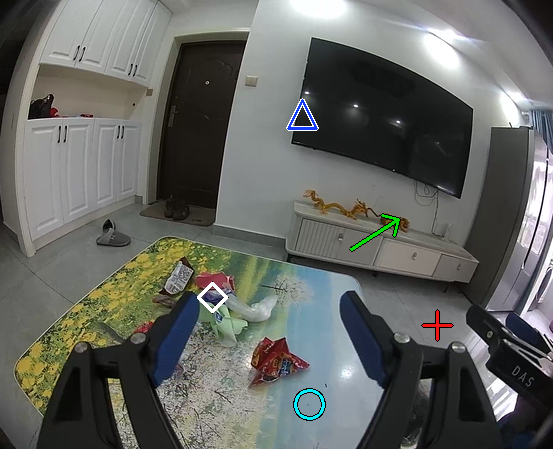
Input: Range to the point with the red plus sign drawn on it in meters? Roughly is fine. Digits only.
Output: 1.06
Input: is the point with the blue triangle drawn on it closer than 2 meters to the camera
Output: yes
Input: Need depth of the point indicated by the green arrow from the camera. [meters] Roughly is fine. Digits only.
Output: 1.49
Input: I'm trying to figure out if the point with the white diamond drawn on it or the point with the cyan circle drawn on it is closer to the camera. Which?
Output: point with the cyan circle drawn on it
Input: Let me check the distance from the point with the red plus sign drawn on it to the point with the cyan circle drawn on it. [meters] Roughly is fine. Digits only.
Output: 1.40
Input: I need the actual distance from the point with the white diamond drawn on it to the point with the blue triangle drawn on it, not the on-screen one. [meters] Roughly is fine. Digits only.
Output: 1.36
